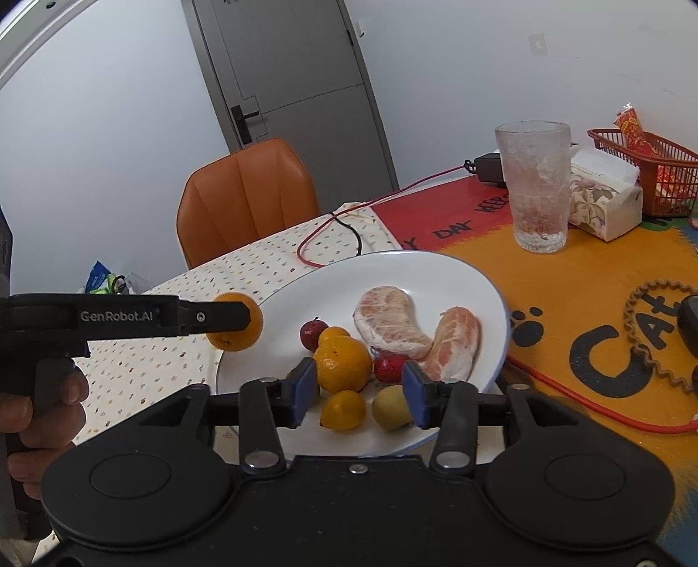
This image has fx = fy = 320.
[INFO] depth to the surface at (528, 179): 10.3in
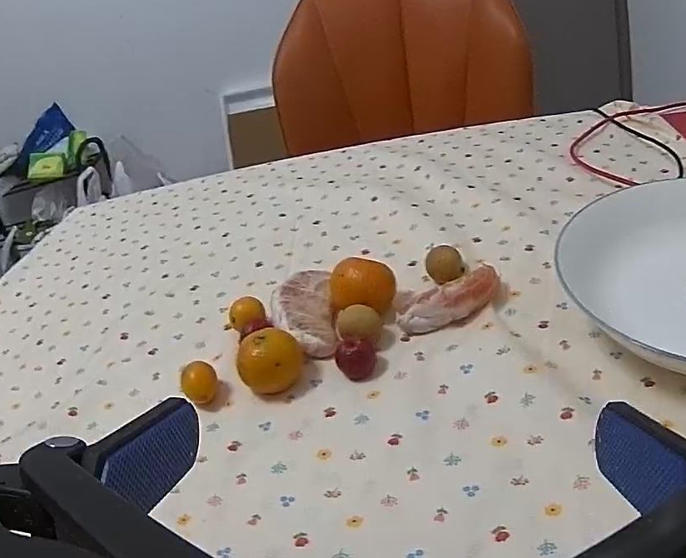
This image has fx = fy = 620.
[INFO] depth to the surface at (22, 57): 78.7in
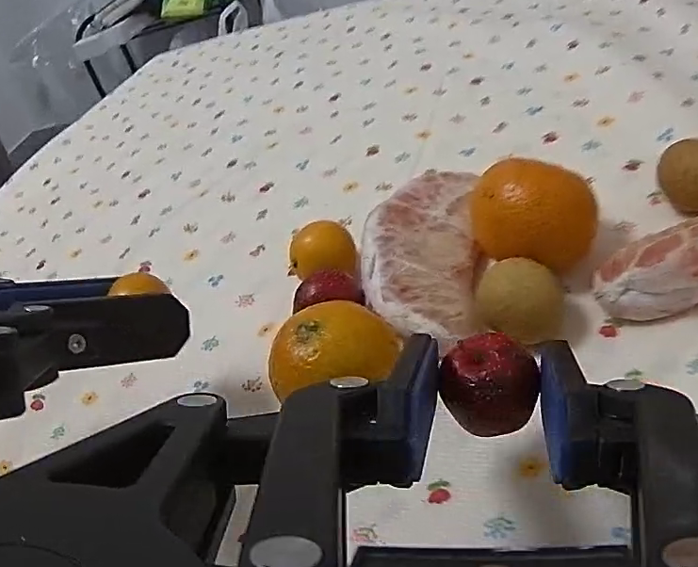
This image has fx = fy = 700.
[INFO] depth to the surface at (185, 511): 3.1in
